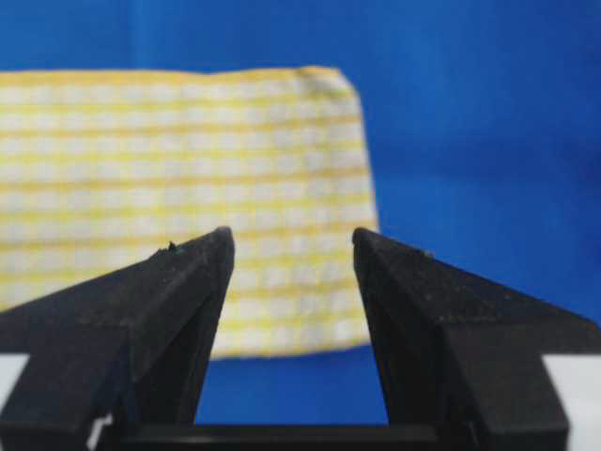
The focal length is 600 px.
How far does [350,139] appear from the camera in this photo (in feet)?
0.962

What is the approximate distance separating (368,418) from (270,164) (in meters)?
0.124

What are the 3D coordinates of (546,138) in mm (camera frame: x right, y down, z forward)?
(133, -43, 309)

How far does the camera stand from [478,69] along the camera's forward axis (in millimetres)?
311

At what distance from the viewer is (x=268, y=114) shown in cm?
29.1

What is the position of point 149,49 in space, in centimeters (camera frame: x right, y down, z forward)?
(-6.8, -8.4, 28.9)

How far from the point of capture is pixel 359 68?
0.302 metres

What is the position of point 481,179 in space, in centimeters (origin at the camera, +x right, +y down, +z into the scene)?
(9.5, -2.1, 29.8)

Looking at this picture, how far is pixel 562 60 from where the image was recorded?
32.1 centimetres

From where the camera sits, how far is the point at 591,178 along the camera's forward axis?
308 millimetres

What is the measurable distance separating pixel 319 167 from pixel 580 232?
0.136 m

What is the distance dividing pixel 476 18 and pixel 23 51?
23.0cm

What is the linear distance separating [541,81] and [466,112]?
0.157 feet

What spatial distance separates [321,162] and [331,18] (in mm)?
78

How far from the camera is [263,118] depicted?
0.290 meters

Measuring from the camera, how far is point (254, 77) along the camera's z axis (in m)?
0.294

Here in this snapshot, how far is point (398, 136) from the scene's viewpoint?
0.297 metres

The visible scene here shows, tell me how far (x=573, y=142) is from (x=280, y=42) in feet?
0.528
